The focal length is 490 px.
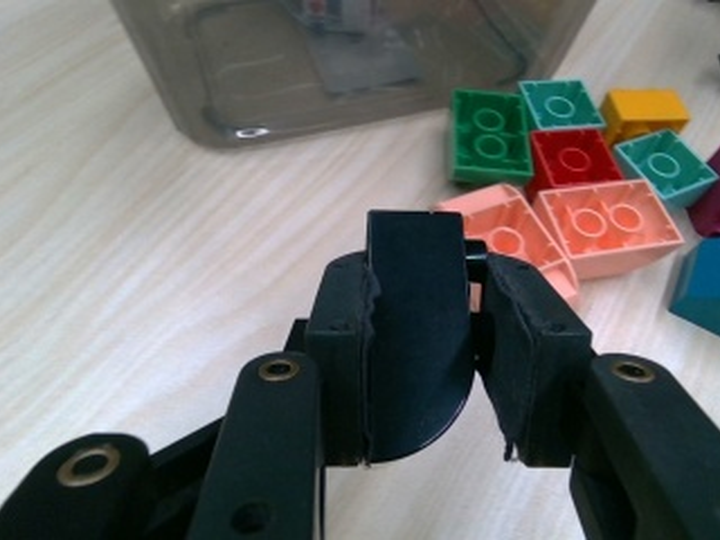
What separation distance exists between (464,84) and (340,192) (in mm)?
79

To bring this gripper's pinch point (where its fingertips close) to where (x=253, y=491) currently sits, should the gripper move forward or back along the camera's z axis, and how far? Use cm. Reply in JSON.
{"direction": "back", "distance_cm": 6.2}

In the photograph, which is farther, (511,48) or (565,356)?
(511,48)

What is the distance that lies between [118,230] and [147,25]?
0.082m

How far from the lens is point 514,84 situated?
0.776ft

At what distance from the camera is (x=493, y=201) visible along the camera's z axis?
0.618 feet

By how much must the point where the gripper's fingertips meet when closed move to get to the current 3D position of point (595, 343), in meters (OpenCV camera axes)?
(0.075, 0.021, 0.070)

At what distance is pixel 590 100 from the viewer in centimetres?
21.9

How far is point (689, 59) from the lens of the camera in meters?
0.274

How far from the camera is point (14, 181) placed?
21.8 centimetres

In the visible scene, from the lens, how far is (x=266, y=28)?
0.174m

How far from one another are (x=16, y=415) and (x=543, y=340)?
17.5cm

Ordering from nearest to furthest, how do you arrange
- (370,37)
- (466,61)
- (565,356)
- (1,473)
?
(565,356)
(1,473)
(370,37)
(466,61)

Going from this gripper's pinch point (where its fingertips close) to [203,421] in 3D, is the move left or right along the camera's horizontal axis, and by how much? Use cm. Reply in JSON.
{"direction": "left", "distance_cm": 6.8}

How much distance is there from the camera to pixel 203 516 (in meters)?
0.049

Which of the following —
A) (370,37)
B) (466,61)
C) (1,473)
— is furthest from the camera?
(466,61)

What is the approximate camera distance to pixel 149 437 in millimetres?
164

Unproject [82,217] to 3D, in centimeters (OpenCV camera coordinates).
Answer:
(-11.5, -2.2, 20.9)

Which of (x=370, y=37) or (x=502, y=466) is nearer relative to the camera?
(x=502, y=466)

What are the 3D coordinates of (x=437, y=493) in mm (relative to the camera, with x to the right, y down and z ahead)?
(25, 72, 156)

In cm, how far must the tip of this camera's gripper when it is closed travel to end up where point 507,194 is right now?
9.9

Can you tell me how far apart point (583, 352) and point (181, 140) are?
212 mm

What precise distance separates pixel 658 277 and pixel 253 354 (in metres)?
0.167

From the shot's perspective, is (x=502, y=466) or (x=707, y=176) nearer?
(x=502, y=466)

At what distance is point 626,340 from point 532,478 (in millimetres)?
67

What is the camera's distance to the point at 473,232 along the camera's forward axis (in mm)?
187

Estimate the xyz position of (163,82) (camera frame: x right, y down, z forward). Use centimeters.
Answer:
(-7.5, -7.2, 19.0)
